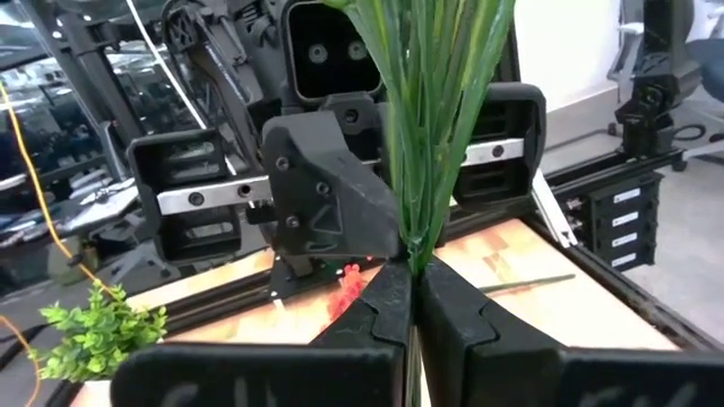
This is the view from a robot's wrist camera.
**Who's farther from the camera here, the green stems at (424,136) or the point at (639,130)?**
The point at (639,130) lies farther out.

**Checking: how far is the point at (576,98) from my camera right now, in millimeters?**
3132 mm.

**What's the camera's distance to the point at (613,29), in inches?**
Roughly 106.9 in.

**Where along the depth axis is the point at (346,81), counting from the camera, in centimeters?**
I'd estimate 18.7 cm.

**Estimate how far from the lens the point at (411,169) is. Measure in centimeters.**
10.0 cm or so.

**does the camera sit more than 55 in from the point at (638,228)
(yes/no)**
No

